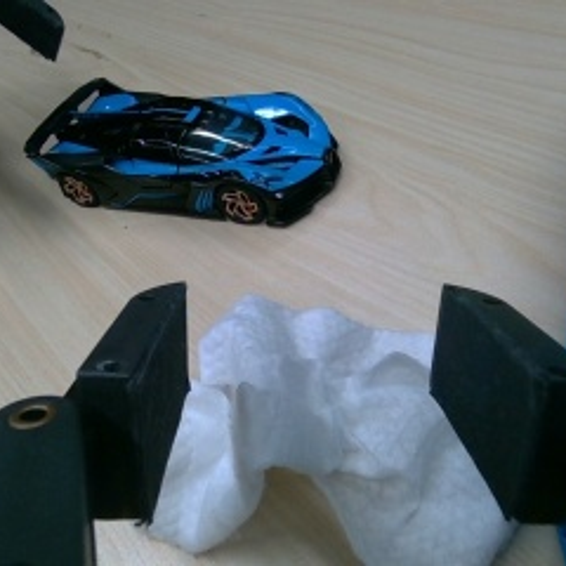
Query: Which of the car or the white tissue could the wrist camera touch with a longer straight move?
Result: The car.
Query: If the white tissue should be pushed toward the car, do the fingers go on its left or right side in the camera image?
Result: Right.
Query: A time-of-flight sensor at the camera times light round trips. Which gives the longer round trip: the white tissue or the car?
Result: The car.
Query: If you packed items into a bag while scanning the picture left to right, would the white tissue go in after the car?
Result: Yes.
